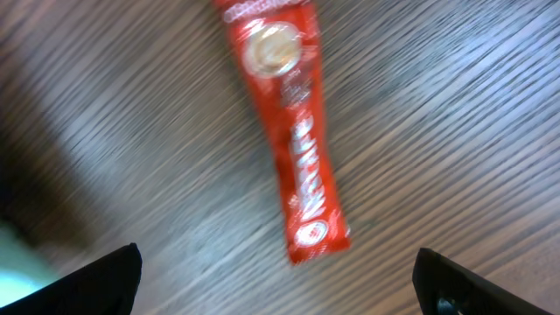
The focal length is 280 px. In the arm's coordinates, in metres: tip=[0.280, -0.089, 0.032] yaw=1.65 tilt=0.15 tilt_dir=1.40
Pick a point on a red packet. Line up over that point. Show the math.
Red packet: at (273, 29)
Spot straight below the gripper: (263, 187)
Gap right in the picture ≈ 0.003 m
Gap up in the picture ≈ 0.069 m
Picture right, in the arm's axes = (cos(yaw), sin(yaw)) = (cos(1.65), sin(1.65)) = (-0.079, 0.997)
Picture up, in the arm's axes = (-sin(yaw), cos(yaw)) = (-0.997, -0.079)
Move = gap right * picture right + gap up * picture up = 0.003 * (-0.079, 0.997) + 0.069 * (-0.997, -0.079) = (-0.069, -0.002) m
Target = tip + move = (0.280, -0.089) + (-0.069, -0.002) = (0.211, -0.091) m
Distance to move = sqrt((-0.069)^2 + (-0.002)^2) = 0.069 m
Lined up before moving (within 0.02 m)? 0.069 >= 0.02, so no
